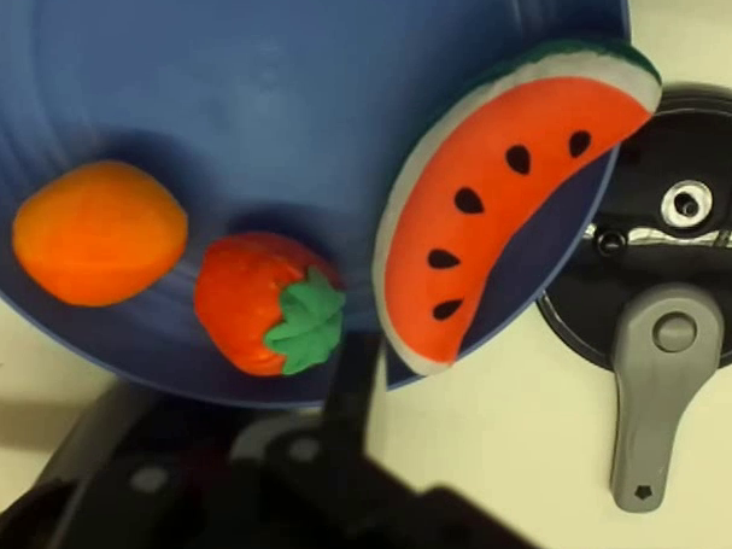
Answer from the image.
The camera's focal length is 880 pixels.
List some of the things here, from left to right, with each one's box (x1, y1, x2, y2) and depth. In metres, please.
orange fruit toy: [12, 160, 188, 306], 0.305 m
orange fruit toy: [194, 233, 345, 376], 0.310 m
watermelon slice toy: [373, 41, 662, 375], 0.286 m

